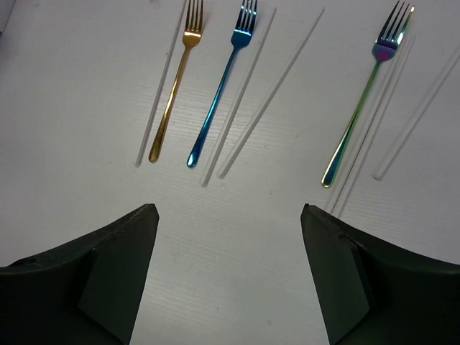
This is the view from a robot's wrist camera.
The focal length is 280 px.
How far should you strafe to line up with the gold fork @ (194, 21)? 4.4 centimetres to the left
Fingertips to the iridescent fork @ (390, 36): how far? 28.7 centimetres
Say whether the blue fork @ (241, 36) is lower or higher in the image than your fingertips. higher
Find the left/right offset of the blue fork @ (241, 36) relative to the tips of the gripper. 1.5 centimetres to the right
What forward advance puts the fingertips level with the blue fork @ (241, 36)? 26.4 centimetres
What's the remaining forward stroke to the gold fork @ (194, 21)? 29.4 centimetres
